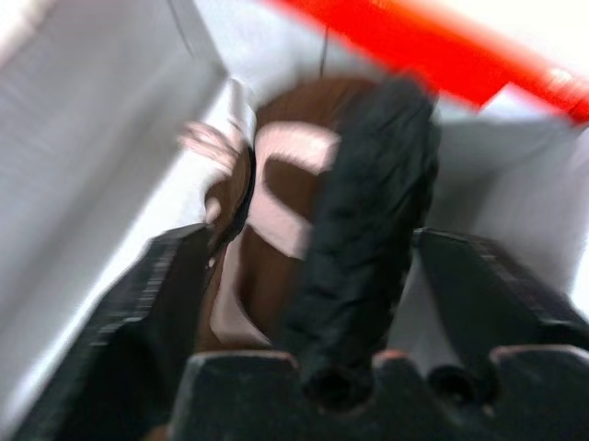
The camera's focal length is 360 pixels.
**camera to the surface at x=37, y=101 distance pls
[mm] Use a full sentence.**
Measured from the camera, the surface at x=37, y=101 is 169 mm away.

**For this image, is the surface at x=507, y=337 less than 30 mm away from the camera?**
No.

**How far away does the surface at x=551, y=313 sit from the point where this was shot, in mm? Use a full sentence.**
Seen from the camera, the surface at x=551, y=313 lies at a depth of 61 mm.

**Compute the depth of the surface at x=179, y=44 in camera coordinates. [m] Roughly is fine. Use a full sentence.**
The depth of the surface at x=179, y=44 is 0.20 m.

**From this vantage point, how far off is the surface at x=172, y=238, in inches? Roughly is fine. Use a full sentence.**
The distance from the camera to the surface at x=172, y=238 is 3 in.

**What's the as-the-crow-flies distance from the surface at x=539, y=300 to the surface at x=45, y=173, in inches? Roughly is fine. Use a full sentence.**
A string stretched from the surface at x=539, y=300 to the surface at x=45, y=173 would measure 8 in.

